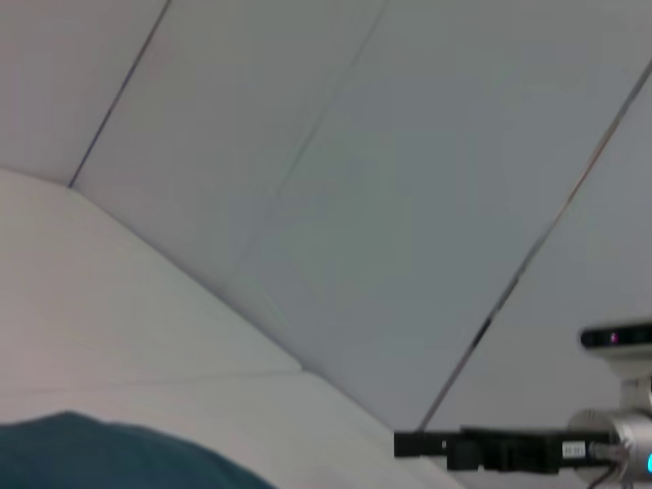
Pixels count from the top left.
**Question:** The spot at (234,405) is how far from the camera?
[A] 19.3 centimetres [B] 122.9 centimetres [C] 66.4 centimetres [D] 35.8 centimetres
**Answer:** [C]

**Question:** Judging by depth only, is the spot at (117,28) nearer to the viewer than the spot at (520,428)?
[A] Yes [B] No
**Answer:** [B]

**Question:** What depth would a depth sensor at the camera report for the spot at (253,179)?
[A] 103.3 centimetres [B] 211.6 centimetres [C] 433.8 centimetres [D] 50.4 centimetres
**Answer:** [A]

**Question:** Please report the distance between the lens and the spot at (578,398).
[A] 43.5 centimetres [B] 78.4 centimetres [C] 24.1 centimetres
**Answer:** [B]

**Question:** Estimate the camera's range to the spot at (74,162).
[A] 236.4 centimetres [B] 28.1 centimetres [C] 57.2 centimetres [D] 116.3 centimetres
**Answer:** [D]

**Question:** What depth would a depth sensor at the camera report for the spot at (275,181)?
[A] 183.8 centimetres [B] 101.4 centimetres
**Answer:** [B]

